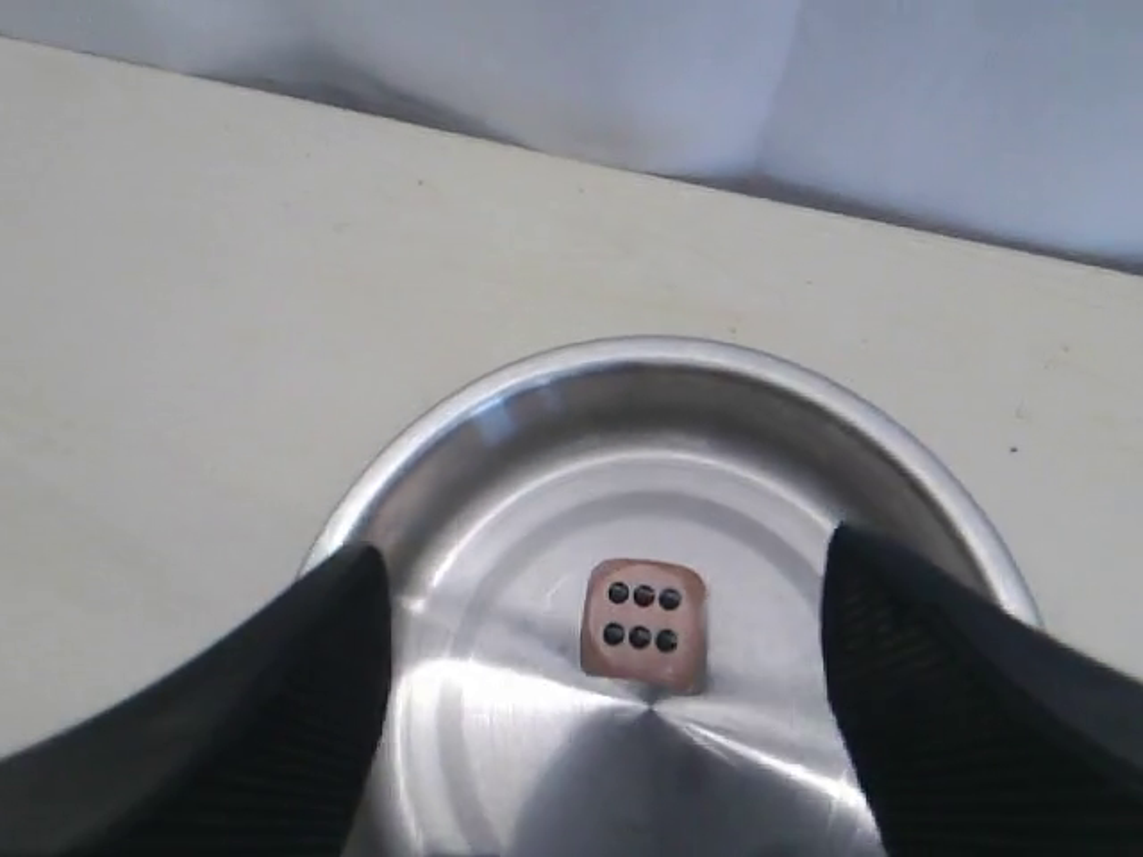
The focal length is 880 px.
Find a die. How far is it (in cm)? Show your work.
Position in the image: (645, 606)
Edges: (582, 614), (704, 633)
Apparent span = sqrt((704 - 582)^2 + (633 - 614)^2) = 123 px
Physical span ≈ 3.0 cm
Distance = focal length * physical span / apparent span = 880 * 3.0 / 123 = 21.5 cm
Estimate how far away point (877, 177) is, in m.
0.27
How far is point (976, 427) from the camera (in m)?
0.26
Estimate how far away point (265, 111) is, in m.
0.34
